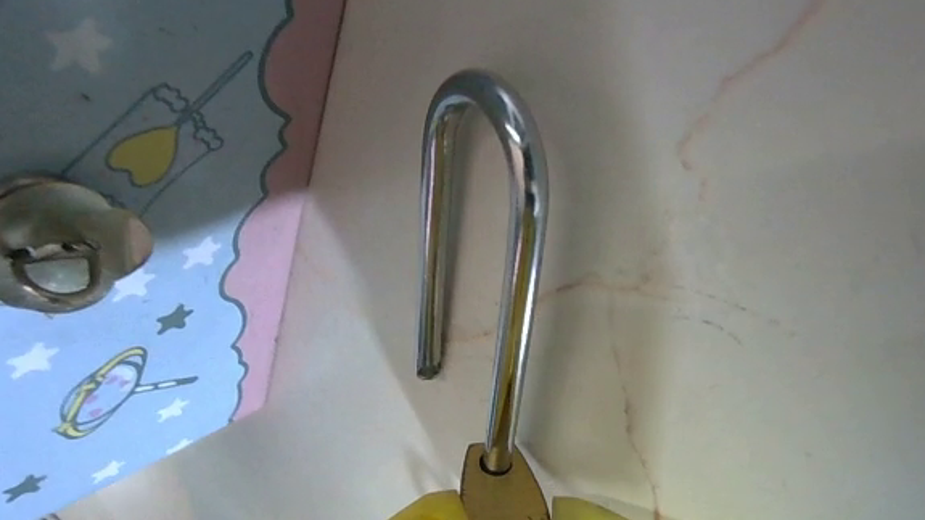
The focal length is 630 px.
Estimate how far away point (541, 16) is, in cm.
7.1
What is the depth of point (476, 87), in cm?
7.3
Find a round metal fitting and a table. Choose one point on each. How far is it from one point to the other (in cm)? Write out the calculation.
Round metal fitting: at (57, 243), depth ~ 7.5 cm
Table: at (772, 243), depth ~ 6.4 cm
Gap in the image plane ~ 8.1 cm
Depth gap = 7.5 - 6.4 = 1.1 cm
Total distance = sqrt(gap in the image plane**2 + depth gap**2) = sqrt(8.1**2 + 1.1**2) = 8.2 cm
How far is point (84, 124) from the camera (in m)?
0.074
